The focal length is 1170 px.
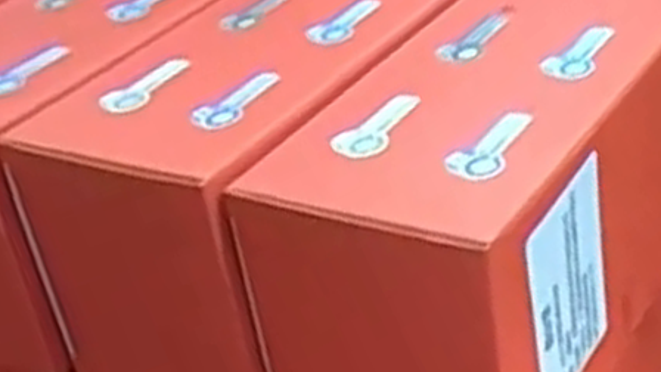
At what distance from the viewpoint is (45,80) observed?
0.350 meters

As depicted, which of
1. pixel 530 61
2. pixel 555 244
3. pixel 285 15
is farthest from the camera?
pixel 285 15

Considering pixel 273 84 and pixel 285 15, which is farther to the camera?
pixel 285 15

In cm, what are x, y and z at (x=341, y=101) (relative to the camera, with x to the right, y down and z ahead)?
(0.3, -2.3, 32.0)

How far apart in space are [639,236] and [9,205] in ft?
0.604

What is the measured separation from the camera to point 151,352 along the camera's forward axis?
33.7 centimetres

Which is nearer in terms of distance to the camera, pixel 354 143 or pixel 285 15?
pixel 354 143

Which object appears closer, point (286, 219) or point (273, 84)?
point (286, 219)

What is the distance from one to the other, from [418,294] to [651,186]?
0.307 feet

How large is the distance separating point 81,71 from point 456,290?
148 mm

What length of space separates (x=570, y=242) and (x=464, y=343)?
1.47 inches

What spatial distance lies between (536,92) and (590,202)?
33 millimetres

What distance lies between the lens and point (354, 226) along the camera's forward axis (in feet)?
0.898

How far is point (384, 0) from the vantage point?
1.189ft

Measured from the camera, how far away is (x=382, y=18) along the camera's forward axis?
0.356 meters

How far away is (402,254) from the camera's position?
0.270 metres

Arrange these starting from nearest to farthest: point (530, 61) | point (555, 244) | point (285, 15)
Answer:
point (555, 244), point (530, 61), point (285, 15)

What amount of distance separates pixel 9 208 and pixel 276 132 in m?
0.093

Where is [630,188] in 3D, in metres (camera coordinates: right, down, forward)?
(0.082, 0.001, 0.316)

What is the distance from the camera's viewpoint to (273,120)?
1.035 ft

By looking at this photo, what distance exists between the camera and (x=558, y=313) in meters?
0.289

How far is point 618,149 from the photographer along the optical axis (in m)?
0.303

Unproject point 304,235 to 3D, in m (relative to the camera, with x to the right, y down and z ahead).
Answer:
(-0.006, 0.012, 0.291)
